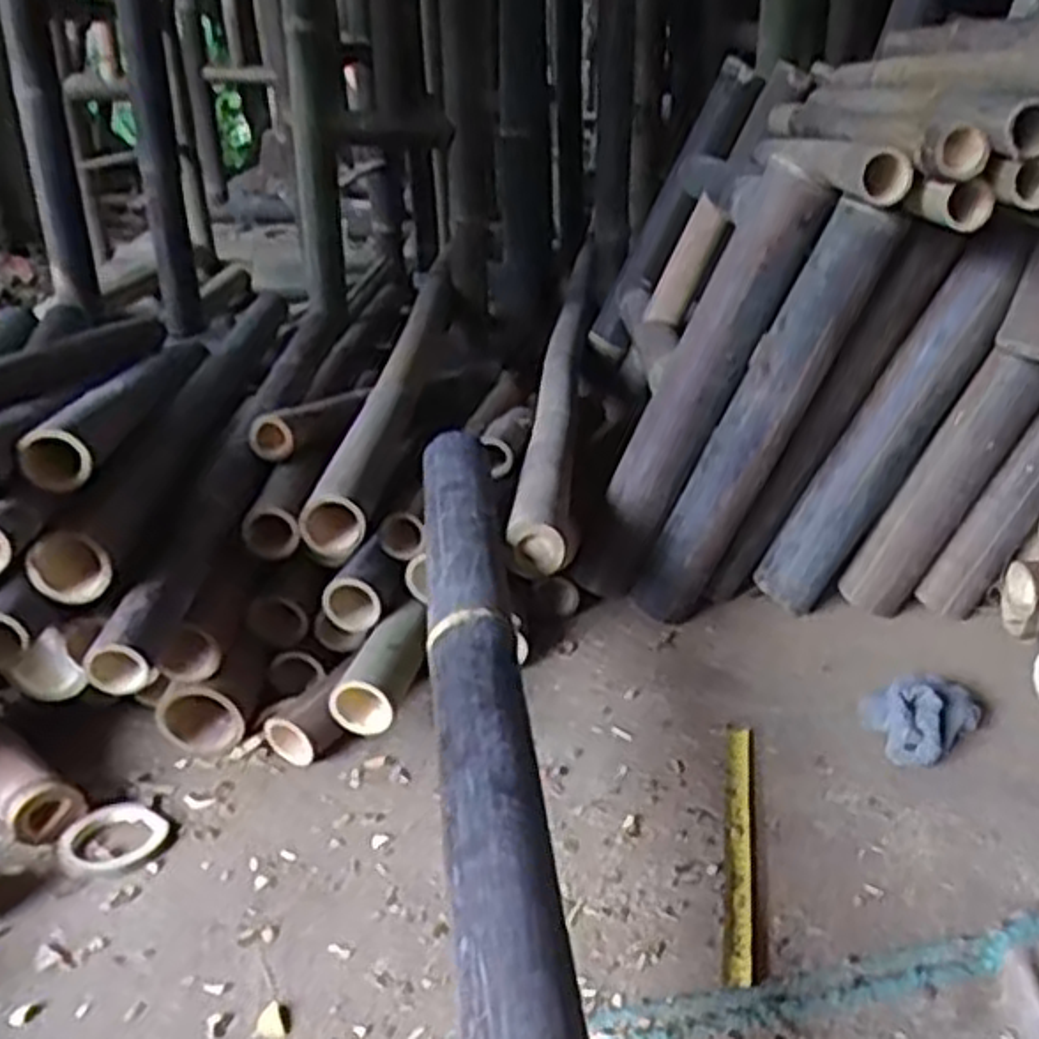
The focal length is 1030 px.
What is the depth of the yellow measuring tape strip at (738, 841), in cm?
85.5
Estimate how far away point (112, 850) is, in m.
0.814
